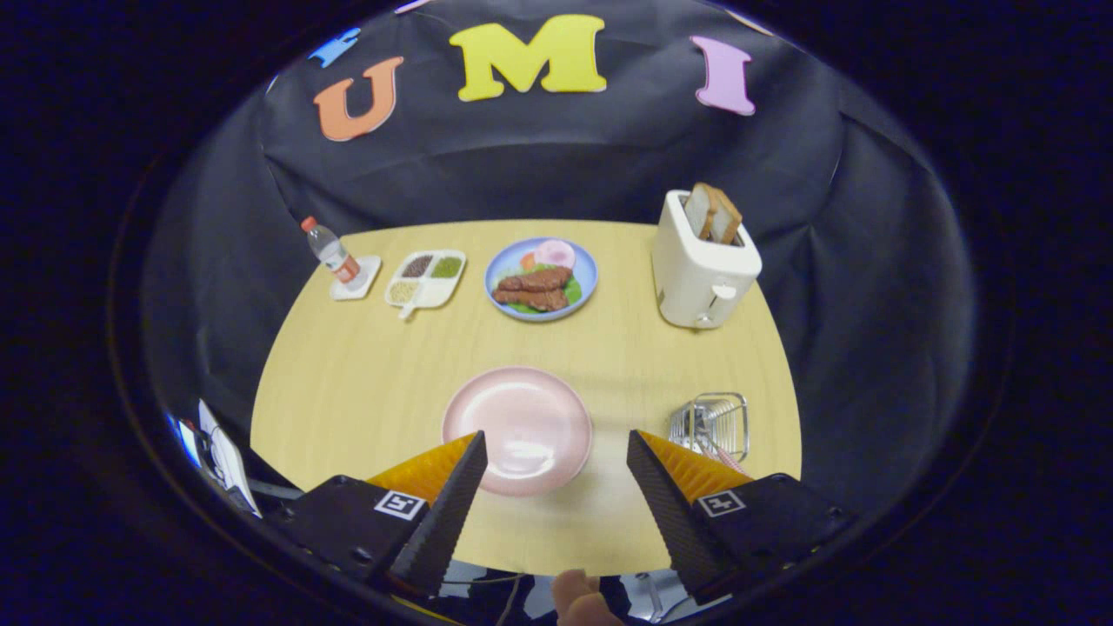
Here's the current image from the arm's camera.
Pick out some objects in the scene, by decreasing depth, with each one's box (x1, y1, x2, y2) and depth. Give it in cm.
- white divided dish: [330, 256, 382, 301]; 53.6 cm
- blue plate: [484, 237, 598, 322]; 52.9 cm
- white divided dish: [384, 250, 466, 317]; 48.5 cm
- brown meat: [497, 267, 572, 292]; 47.1 cm
- brown meat: [493, 289, 569, 311]; 44.8 cm
- bread slice: [683, 183, 720, 241]; 37.3 cm
- bread slice: [710, 188, 742, 244]; 35.7 cm
- white toaster: [651, 190, 762, 329]; 35.6 cm
- pink plate: [442, 366, 592, 496]; 34.9 cm

